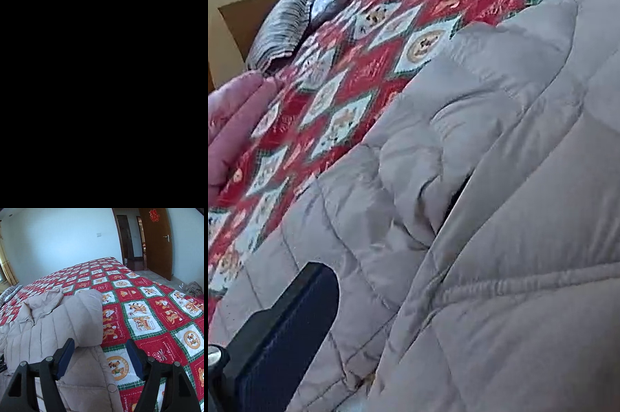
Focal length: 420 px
Prompt: Which is the more distant of the striped pillow @ (291,12) and pixel (372,241)?
Response: striped pillow @ (291,12)

Prompt: Distance of pixel (381,331) from the lens (cm)?
Response: 21.2

Prompt: In this picture, how far from the camera is pixel (303,356) (cm)?
Response: 9.5

